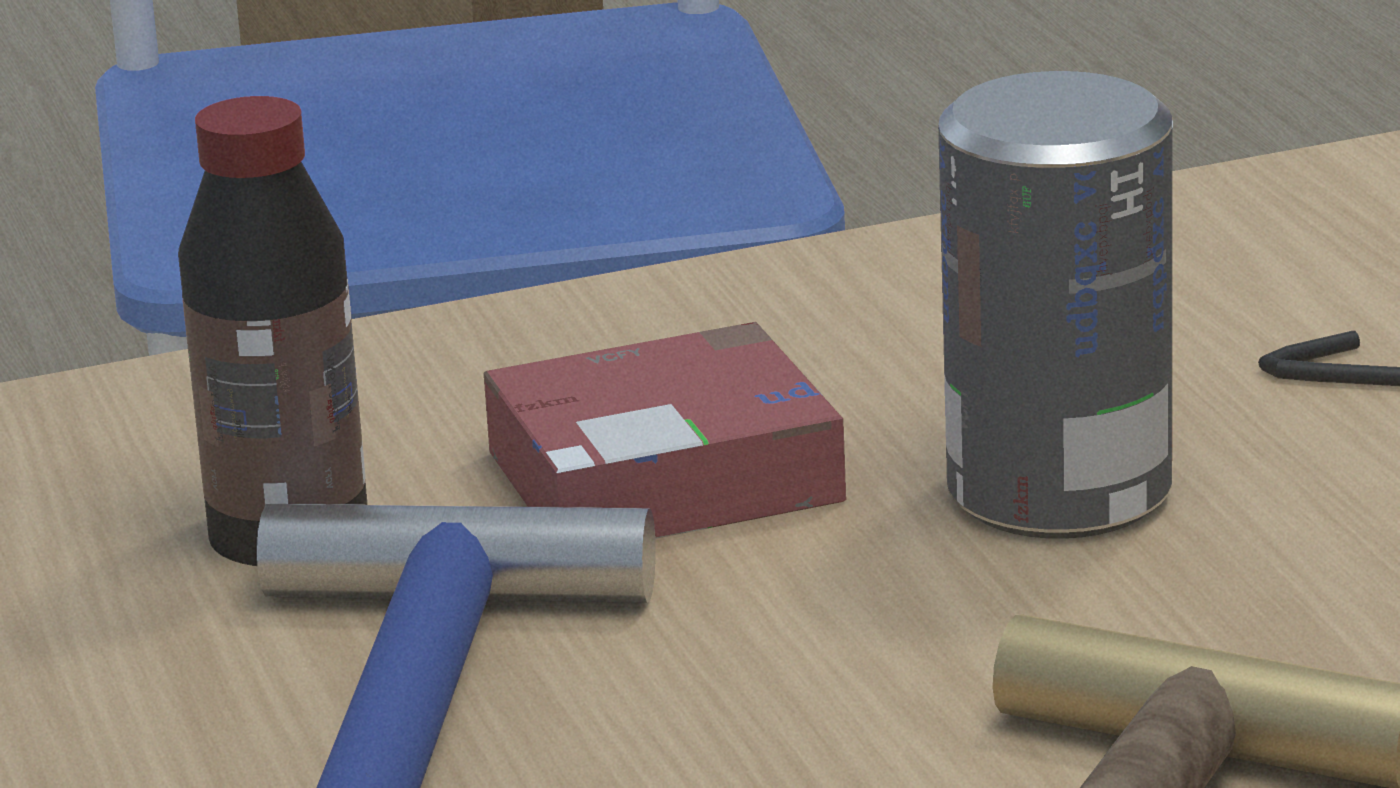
Operator: What's the can's width?
(1) 136mm (2) 65mm (3) 284mm (4) 593mm
Robot: 2
Operator: How far is the bottle from me, looking through this camera?
(1) 1783mm (2) 785mm (3) 2687mm (4) 1183mm
Robot: 4
Operator: Would a ruler show the bottle as wider than 80mm?
(1) No (2) Yes
Robot: 1
Operator: Please work out how wide the box is.
(1) 103mm (2) 49mm (3) 219mm
Robot: 1
